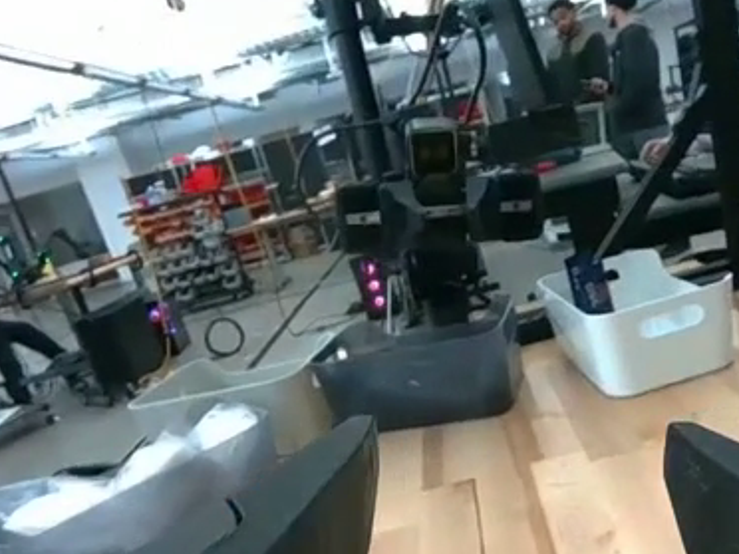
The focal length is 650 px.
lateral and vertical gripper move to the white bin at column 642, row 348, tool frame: right by 0.115 m, then down by 0.110 m
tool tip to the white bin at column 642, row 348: 0.365 m
